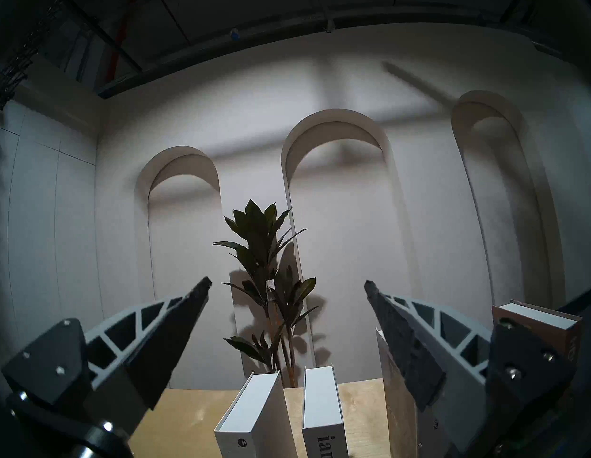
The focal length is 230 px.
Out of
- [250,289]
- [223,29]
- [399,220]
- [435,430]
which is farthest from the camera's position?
[223,29]

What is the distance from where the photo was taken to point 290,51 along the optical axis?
69.80 inches

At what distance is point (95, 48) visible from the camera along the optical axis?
8.113 feet

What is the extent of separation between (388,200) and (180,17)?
3894 millimetres

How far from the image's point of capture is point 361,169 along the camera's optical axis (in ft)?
5.859

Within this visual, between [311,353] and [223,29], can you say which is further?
[223,29]

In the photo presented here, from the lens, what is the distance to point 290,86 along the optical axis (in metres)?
1.732

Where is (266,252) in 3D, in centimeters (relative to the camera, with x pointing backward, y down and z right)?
(-140.4, 14.6, -17.7)

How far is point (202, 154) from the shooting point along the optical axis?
5.996 feet

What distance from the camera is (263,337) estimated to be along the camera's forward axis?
55.41 inches

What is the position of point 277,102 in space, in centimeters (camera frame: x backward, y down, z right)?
(-172.8, -98.1, -13.5)

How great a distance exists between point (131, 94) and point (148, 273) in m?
1.724

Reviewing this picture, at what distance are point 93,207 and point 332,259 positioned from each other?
2097mm

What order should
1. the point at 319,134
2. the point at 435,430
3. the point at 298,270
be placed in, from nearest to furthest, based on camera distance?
1. the point at 435,430
2. the point at 298,270
3. the point at 319,134

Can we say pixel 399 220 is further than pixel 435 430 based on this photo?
Yes

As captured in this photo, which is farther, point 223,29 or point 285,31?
point 223,29

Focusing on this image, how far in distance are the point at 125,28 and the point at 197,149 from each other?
307.0 cm

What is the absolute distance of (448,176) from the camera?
4.962 ft

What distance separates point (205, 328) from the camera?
5.827 feet

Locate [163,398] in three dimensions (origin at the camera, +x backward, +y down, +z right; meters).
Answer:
(-0.646, 0.559, -0.433)

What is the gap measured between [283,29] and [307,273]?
6.814 feet

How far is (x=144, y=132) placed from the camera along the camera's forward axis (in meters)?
1.848

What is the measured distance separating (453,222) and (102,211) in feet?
9.132
